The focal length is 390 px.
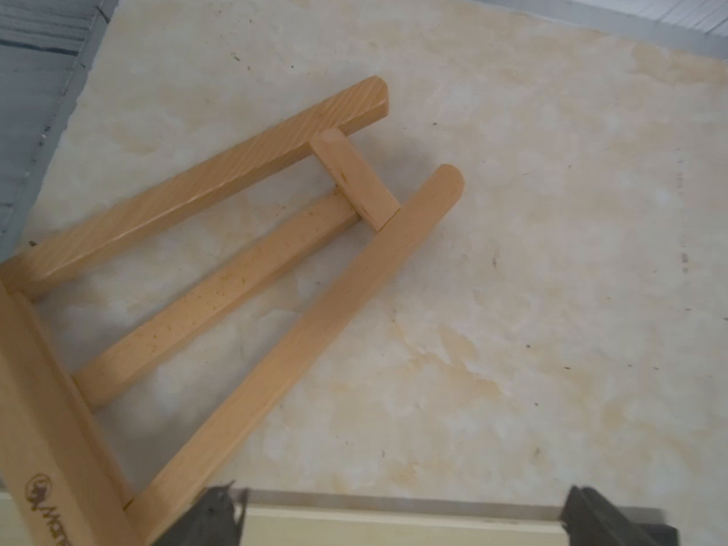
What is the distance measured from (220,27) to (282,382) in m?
0.233

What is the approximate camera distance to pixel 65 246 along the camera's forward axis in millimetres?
223

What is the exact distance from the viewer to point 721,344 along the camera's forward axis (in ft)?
0.741

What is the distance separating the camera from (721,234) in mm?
244

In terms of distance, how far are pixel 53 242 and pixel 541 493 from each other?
0.966ft

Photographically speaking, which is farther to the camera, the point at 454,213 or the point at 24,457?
the point at 454,213

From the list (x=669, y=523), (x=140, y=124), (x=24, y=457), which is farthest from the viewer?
(x=140, y=124)

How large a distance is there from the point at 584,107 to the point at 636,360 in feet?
0.538

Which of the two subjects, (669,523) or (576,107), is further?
(576,107)

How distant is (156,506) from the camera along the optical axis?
0.184 metres

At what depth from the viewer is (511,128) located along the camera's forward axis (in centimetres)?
26.2

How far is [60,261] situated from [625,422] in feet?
1.067

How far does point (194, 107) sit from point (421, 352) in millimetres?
207

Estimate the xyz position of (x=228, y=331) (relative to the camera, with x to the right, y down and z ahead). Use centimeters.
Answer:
(-7.7, 3.2, 22.9)

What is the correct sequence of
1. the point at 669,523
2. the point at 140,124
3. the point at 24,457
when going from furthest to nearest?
the point at 140,124 > the point at 669,523 > the point at 24,457

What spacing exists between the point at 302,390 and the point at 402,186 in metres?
0.131

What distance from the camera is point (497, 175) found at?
253mm

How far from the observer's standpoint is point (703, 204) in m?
0.249

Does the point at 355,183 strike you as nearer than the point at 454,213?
Yes

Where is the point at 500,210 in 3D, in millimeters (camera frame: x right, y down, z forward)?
(89, -37, 247)

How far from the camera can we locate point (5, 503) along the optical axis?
0.674ft

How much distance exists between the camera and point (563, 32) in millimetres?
281

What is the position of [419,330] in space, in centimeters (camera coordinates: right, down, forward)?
(3.4, 3.2, 22.8)
